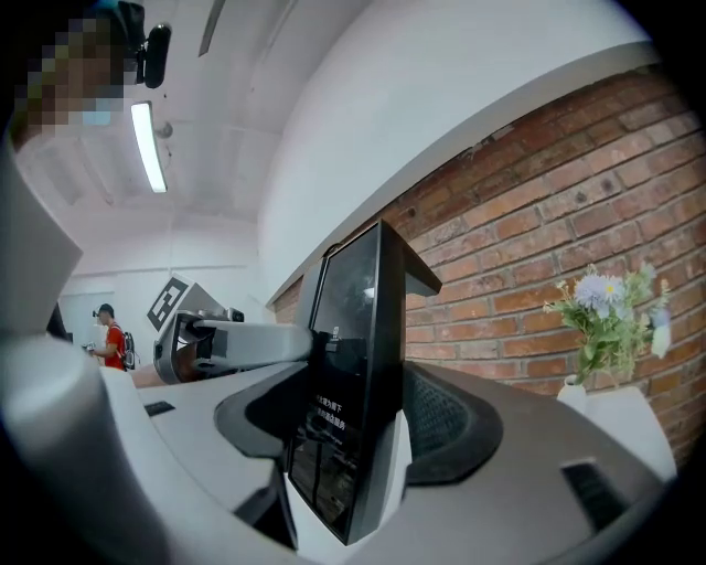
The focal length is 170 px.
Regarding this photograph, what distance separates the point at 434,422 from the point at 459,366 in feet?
1.57

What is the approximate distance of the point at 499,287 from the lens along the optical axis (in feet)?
1.12

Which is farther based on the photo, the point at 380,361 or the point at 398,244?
the point at 398,244

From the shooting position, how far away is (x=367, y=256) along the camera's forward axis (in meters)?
0.12

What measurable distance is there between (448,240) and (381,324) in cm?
45.3

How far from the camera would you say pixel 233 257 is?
2439 mm

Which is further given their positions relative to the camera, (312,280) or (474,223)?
(474,223)

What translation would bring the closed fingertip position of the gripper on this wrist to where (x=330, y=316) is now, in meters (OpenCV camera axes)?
(-0.011, -0.027, 0.015)

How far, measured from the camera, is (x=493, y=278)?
350mm

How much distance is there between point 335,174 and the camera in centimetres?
63.8

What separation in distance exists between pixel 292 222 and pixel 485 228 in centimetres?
108.4

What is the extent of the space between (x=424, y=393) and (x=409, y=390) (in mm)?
15

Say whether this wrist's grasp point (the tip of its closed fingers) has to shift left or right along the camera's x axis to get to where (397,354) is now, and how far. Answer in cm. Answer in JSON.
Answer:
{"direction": "right", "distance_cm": 3.5}

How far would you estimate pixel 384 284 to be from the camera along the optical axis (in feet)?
0.35

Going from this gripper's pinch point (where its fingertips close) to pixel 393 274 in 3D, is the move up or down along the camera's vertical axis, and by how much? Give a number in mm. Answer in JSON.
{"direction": "up", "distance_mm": 58}

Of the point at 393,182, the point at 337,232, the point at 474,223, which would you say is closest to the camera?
the point at 474,223

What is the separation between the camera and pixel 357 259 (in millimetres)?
122

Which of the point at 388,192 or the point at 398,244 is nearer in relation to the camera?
the point at 398,244

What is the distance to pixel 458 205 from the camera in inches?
16.05

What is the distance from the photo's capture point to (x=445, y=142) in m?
0.31

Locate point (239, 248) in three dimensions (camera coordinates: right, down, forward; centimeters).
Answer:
(-197.8, -56.1, 252.3)

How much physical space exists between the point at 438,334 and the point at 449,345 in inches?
1.88

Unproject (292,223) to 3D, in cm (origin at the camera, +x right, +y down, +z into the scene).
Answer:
(-42.5, -39.9, 107.6)

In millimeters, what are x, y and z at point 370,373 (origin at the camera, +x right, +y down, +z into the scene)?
(9, 54, 90)

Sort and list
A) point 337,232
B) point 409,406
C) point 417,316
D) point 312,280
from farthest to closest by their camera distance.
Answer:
1. point 337,232
2. point 417,316
3. point 312,280
4. point 409,406

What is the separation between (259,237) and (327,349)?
2.90 meters

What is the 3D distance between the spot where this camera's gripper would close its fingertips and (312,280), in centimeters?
7.4
